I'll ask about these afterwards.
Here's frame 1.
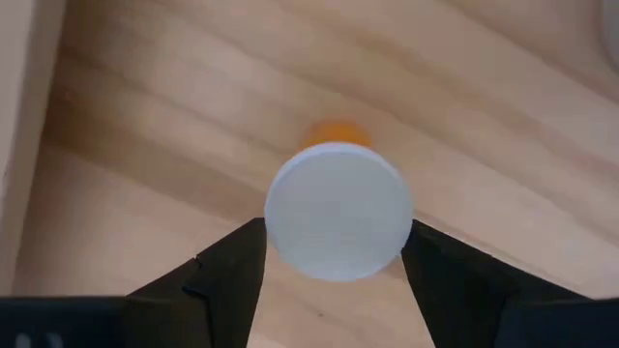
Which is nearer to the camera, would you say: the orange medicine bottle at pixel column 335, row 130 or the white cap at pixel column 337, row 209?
the white cap
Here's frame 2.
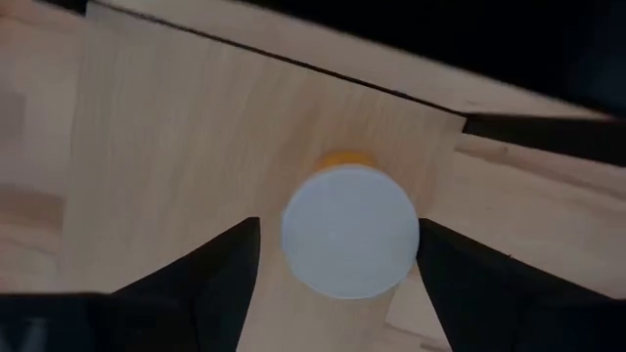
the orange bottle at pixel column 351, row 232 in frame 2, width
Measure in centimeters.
4.6 cm
